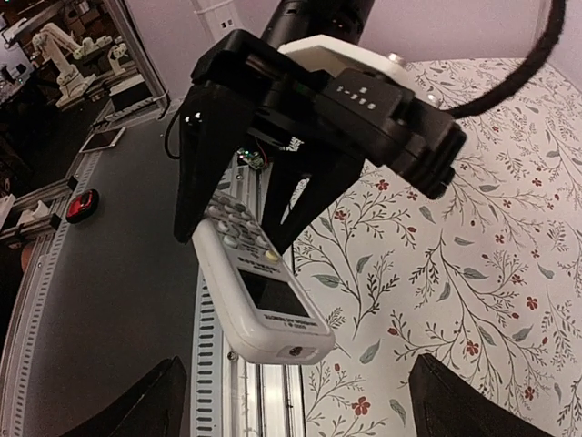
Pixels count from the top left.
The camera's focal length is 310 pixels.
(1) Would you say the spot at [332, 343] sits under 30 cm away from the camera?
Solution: yep
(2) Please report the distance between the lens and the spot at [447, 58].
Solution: about 64.6 cm
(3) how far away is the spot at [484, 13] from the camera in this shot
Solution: about 54.0 cm
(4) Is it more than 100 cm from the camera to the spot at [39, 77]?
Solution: yep
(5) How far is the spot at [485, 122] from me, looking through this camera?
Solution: about 45.8 cm
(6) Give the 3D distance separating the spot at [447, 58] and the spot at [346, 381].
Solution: about 75.1 cm
